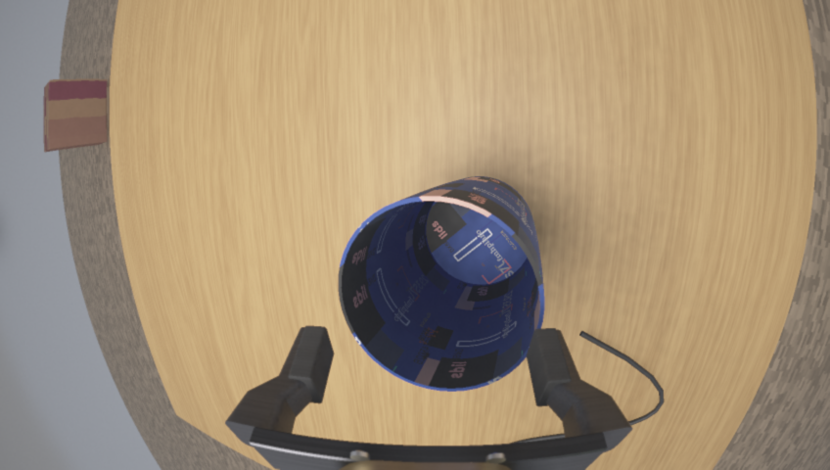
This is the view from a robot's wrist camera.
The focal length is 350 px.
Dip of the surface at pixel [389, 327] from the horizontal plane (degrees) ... 89°
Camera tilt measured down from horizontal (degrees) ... 67°
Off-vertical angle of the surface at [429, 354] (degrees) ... 0°
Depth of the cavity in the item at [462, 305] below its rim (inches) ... 5.3 in
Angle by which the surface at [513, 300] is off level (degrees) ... 89°
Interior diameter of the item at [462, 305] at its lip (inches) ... 3.6 in
